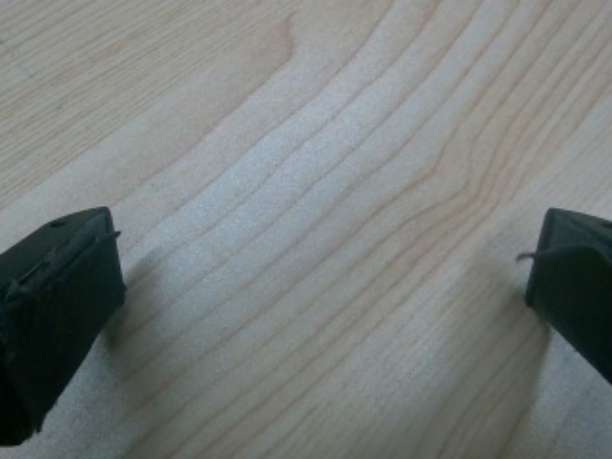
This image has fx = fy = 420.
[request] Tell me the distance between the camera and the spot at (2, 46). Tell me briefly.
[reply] That's 4.8 in.
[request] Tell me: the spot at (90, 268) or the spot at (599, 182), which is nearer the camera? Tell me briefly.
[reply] Closer: the spot at (90, 268)
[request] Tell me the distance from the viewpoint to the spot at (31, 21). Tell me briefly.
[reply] 5.0 in, roughly.
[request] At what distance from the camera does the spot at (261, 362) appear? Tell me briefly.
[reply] The camera is 3.5 in from the spot at (261, 362).
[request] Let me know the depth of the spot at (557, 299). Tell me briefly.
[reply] 3.1 in from the camera.
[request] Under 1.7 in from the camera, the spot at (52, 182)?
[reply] no
